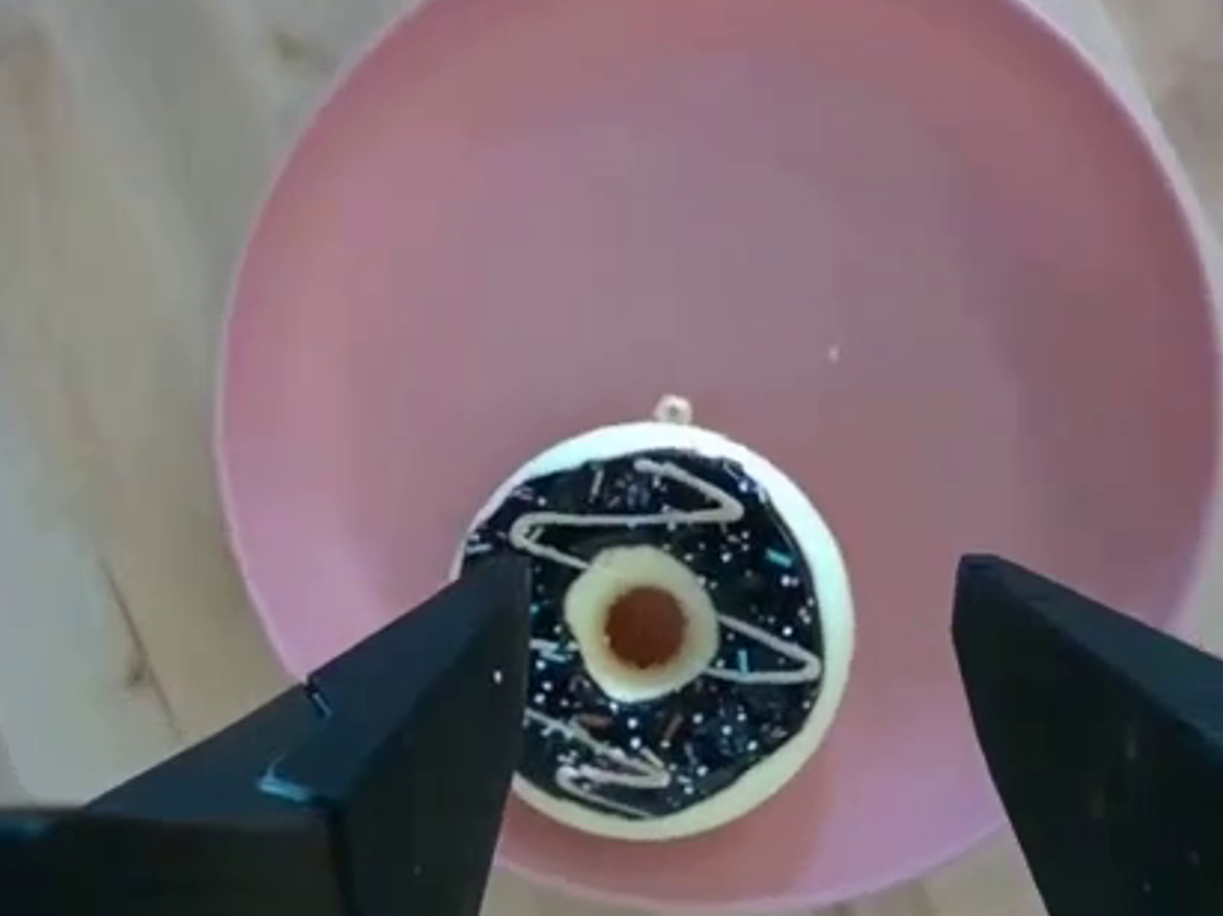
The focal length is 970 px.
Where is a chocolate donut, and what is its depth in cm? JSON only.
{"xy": [653, 629], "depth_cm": 19.5}
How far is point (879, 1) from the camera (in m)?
0.196
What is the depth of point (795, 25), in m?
0.204
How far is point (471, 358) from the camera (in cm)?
21.6
